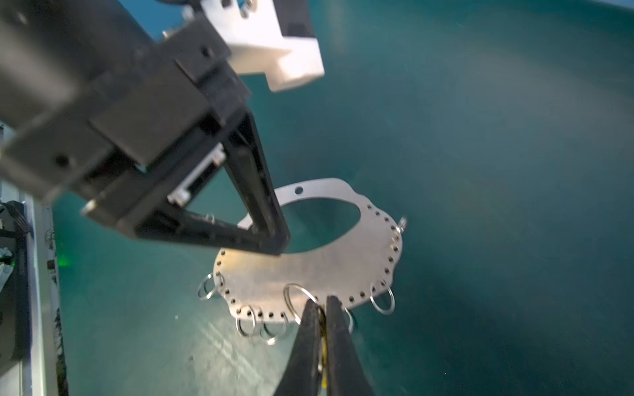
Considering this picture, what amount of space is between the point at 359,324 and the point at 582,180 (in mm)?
231

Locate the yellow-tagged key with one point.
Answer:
(323, 342)

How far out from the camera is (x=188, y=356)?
182 millimetres

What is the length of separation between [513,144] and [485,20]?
214 mm

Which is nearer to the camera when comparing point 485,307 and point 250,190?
point 250,190

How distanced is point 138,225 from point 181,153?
2.6 cm

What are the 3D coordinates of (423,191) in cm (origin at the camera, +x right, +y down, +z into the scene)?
(10.1, 1.0, 21.6)

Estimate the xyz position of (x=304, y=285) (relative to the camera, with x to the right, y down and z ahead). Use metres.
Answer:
(-0.013, 0.085, 0.193)

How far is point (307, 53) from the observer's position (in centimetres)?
12.2

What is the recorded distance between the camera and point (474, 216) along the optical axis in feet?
0.650

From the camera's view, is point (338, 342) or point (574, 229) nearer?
point (338, 342)

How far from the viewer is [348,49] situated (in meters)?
0.341

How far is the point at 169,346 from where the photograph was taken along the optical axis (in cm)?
18.7

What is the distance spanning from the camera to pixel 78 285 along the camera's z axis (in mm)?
227

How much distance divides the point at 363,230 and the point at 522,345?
129 mm

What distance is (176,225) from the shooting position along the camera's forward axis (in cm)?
8.5

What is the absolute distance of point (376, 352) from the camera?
16.4 centimetres

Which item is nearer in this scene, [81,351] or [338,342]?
[338,342]
